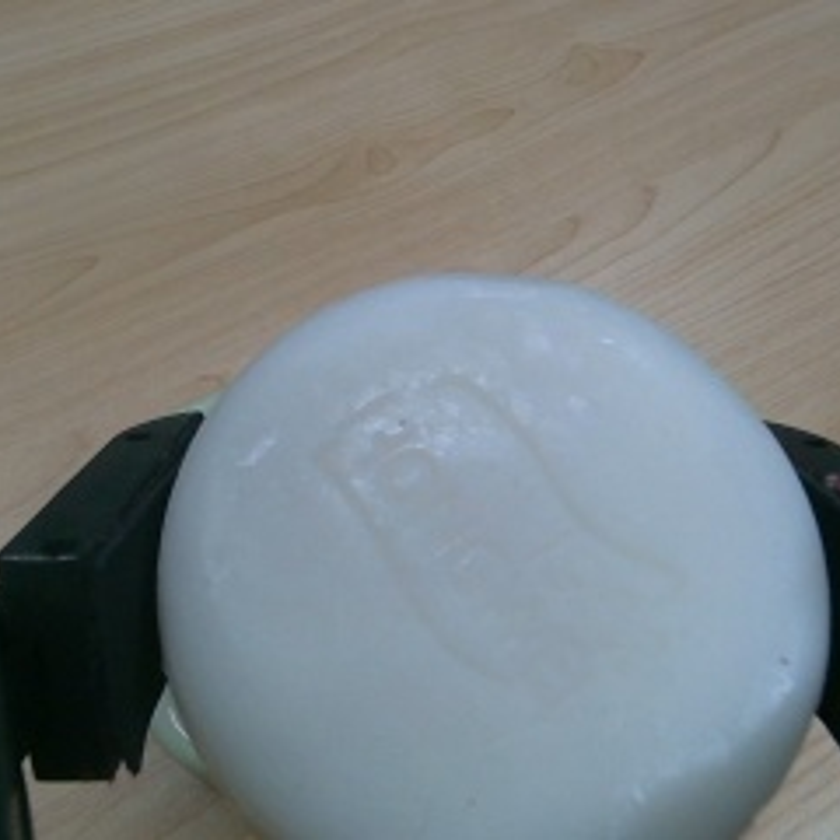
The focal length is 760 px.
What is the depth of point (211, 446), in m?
0.077
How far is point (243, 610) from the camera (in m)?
0.069
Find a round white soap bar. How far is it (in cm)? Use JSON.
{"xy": [495, 572], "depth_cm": 6.8}
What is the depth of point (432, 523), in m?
0.070
